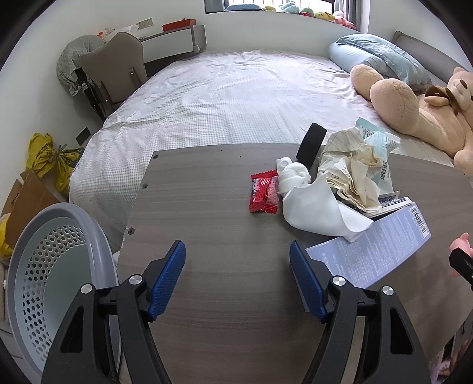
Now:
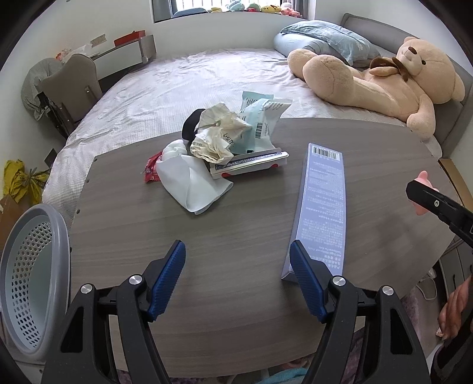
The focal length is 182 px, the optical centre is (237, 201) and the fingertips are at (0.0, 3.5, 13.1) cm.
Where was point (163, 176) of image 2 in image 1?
[301, 212]
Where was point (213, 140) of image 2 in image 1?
[360, 179]
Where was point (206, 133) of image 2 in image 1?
[345, 165]
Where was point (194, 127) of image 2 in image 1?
[318, 149]
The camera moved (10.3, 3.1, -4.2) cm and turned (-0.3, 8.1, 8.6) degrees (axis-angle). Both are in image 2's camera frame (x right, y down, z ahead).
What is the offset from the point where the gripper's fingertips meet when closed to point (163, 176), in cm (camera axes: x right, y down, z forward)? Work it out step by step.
Same point in image 1: (301, 212)
Lens distortion: small
Corrected for the turn = (301, 212) rotated by (0.3, -8.1, -8.6) degrees = (274, 203)
Parallax in x = 274 − 163 = 111 px
Pixels from centre = 274 − 237 = 37 px
Depth = (focal length × move right − pixels from centre × move ahead) ÷ parallax = (182 × 10.3 − 37 × (-4.2)) ÷ 111 = (1874.6 − (-155.4)) ÷ 111 = 2030 ÷ 111 = 18.3 cm
Right of the camera ≈ -7.8 cm
Down from the camera ≈ -2.7 cm
Offset = (right, down, depth) − fingertips = (-7.8, -2.7, 18.3) − (0.0, 3.5, 13.1) = (-7.8, -6.2, 5.2) cm
Is that point where the fingertips would close? no
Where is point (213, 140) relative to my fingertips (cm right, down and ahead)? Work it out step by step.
Same point in image 1: (360, 179)
Lens distortion: too large to triangulate
Depth ≈ 17.9 cm
Right of the camera ≈ -2.4 cm
Down from the camera ≈ -6.3 cm
Offset = (right, down, depth) − fingertips = (-2.4, -6.3, 17.9) − (0.0, 3.5, 13.1) = (-2.4, -9.8, 4.8) cm
Is that point where the fingertips would close? no
